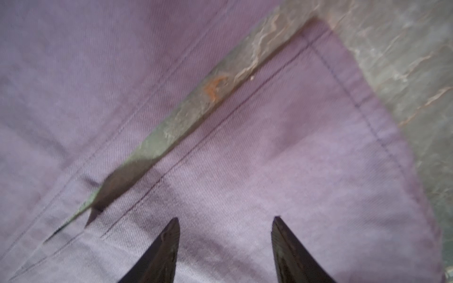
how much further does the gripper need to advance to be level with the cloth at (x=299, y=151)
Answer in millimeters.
43 millimetres
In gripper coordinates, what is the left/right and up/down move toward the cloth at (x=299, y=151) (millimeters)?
Right 57 millimetres; up 25 millimetres
